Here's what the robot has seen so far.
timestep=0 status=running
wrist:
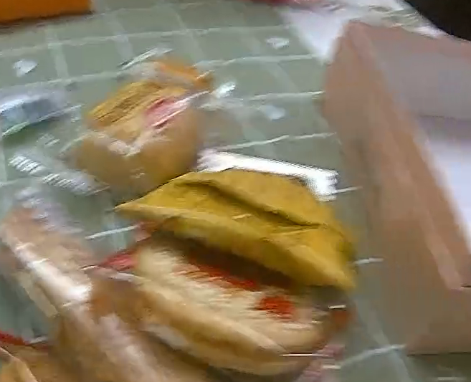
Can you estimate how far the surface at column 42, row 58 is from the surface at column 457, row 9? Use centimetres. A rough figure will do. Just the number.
224
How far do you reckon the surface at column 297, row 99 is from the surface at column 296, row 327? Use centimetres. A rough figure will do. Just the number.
21
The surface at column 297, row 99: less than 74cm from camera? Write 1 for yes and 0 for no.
1
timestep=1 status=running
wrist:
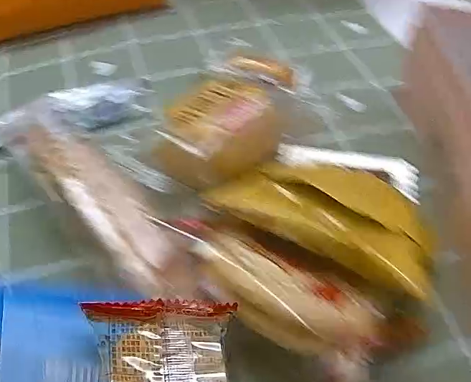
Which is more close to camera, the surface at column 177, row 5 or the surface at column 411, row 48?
surface at column 411, row 48
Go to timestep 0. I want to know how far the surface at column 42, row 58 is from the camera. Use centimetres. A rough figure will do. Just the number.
36
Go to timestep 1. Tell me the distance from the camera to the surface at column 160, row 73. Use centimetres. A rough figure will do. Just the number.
36
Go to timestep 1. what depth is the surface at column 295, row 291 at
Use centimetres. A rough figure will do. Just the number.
20
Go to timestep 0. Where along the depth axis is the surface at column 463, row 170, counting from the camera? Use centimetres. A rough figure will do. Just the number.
34
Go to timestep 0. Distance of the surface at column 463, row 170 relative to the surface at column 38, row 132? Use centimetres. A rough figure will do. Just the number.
27
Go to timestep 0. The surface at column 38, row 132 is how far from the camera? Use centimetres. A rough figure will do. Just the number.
30
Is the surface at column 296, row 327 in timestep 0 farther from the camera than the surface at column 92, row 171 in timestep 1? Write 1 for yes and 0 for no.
0
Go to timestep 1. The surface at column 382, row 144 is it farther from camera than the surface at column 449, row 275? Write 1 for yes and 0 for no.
1
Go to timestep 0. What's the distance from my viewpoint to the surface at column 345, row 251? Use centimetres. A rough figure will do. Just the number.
22
